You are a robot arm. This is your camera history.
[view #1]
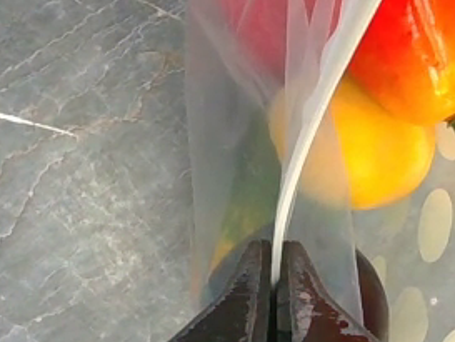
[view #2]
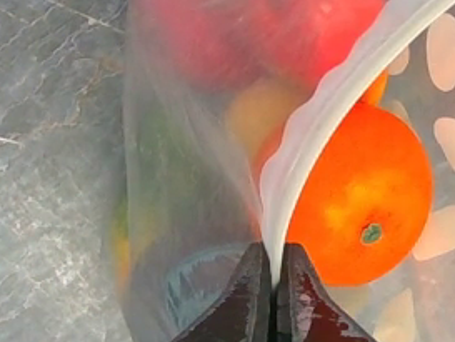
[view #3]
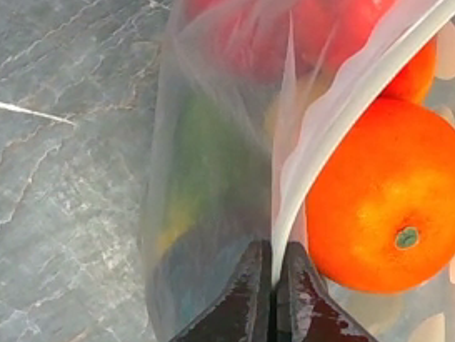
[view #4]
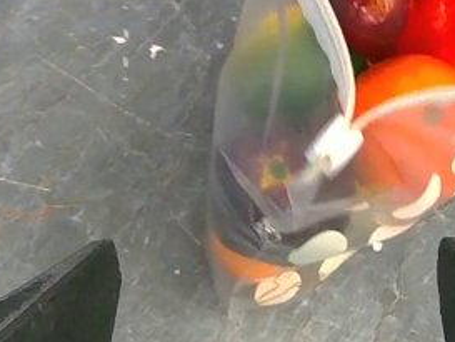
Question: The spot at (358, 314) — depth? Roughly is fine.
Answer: Approx. 42 centimetres.

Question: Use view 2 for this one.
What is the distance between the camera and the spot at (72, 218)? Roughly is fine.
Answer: Approx. 37 centimetres.

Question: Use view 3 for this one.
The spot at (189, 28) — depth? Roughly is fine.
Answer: Approx. 33 centimetres.

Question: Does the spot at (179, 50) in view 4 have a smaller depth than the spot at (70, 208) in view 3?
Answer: No.

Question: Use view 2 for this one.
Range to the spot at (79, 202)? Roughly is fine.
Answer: Approx. 37 centimetres.

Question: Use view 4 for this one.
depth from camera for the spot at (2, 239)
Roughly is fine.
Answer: Approx. 39 centimetres.

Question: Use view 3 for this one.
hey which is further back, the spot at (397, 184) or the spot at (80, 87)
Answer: The spot at (80, 87).

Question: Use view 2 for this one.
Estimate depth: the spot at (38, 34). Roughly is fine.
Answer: Approx. 35 centimetres.

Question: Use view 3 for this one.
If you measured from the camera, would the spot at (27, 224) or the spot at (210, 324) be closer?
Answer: The spot at (210, 324).

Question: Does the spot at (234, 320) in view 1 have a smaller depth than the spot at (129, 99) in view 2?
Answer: Yes.

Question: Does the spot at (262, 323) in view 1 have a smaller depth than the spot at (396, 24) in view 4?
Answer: Yes.

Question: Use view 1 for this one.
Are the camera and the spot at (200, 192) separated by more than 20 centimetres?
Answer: Yes.

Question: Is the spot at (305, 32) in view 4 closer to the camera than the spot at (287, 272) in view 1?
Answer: No.

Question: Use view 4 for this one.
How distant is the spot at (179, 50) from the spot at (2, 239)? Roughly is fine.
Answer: Approx. 17 centimetres.

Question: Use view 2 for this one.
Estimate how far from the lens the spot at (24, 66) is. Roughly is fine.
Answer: Approx. 35 centimetres.

